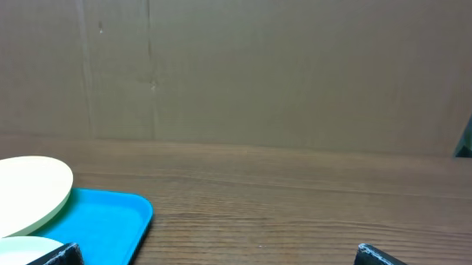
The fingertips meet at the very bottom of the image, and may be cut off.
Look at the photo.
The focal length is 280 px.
sideways move to the tray near column 102, row 221 (cm; use signs: + is left): +15
the white plate near column 3, row 198 L/R of the jaws: left
forward gap from the jaw tips along the approach axis to the tray near column 102, row 221 (cm): 23
